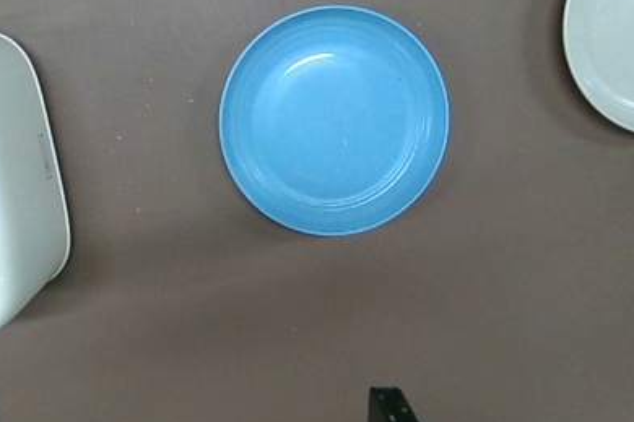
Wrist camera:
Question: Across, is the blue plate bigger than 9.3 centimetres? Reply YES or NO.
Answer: YES.

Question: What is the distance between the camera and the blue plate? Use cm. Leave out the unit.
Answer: 55.9

